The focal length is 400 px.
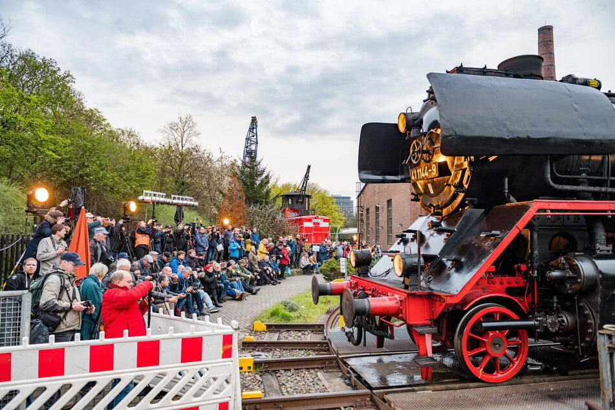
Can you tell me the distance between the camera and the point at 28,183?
19.4 metres

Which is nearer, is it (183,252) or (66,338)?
(66,338)

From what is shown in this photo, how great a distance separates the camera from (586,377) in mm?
4688

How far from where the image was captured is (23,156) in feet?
57.9

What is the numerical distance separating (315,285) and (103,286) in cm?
283

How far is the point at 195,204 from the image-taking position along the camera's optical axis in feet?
43.7

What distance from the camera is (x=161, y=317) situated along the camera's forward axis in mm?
4504

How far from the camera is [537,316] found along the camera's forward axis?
14.7 ft

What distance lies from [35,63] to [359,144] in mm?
21845

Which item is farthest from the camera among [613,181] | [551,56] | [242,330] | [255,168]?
[255,168]

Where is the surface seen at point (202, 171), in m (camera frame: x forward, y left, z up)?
(29.72, 7.86, 2.48)

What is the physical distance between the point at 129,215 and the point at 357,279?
4792mm

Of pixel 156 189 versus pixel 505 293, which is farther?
pixel 156 189

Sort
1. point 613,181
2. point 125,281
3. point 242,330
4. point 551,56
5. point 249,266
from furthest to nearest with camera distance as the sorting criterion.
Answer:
point 551,56
point 249,266
point 242,330
point 613,181
point 125,281

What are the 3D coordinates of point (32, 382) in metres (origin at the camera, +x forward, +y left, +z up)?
(2.69, 1.86, -1.20)

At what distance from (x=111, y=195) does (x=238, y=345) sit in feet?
68.9

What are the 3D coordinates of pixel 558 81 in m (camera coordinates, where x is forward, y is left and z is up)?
(4.90, -3.09, 1.51)

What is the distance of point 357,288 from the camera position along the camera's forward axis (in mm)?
5688

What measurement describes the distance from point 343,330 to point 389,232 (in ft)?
70.4

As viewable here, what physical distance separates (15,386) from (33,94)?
21062 millimetres

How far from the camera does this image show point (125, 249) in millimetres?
10281

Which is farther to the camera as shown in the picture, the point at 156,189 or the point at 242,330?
the point at 156,189

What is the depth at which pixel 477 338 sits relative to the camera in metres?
4.36
